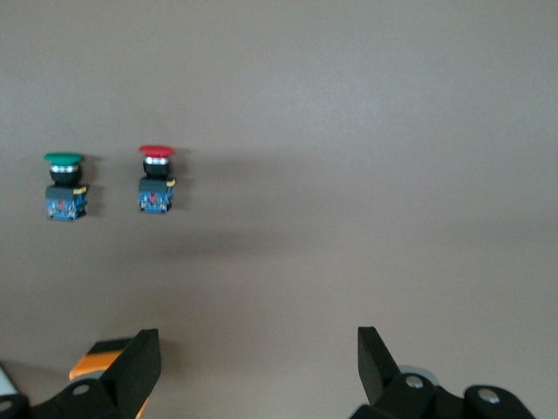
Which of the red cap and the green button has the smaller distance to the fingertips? That would be the red cap.
